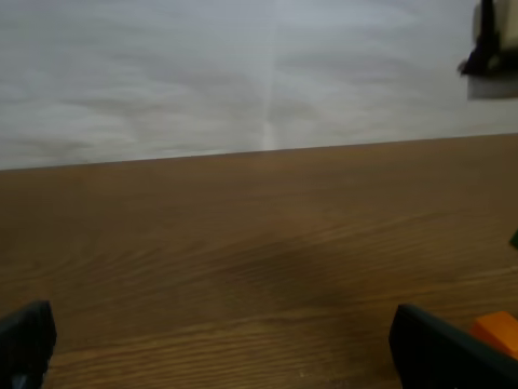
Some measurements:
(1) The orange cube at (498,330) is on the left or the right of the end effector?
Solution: For the orange cube at (498,330), it's right.
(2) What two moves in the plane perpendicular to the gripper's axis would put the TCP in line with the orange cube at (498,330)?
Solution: Move 0.176 m to the right and 0.105 m down.
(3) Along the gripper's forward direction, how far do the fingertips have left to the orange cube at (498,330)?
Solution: The orange cube at (498,330) is 0.104 m ahead.
